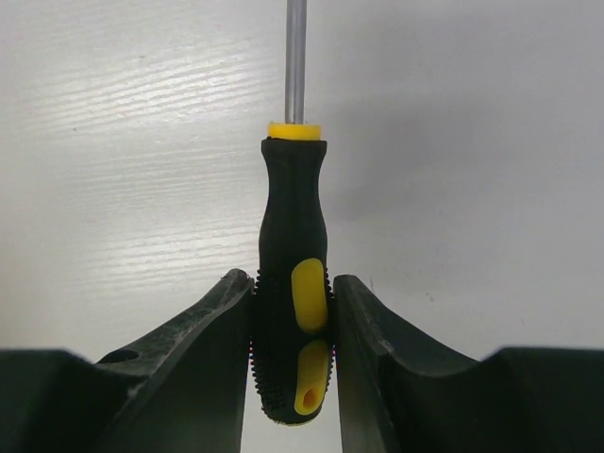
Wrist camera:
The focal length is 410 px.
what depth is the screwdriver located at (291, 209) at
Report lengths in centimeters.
about 12.4 cm
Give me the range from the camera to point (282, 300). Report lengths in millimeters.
about 125 mm
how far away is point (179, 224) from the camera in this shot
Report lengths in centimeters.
about 22.2 cm
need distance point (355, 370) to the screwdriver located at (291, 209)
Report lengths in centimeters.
about 5.2 cm
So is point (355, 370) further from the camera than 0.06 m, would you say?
yes
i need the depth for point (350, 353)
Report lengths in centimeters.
about 10.0 cm
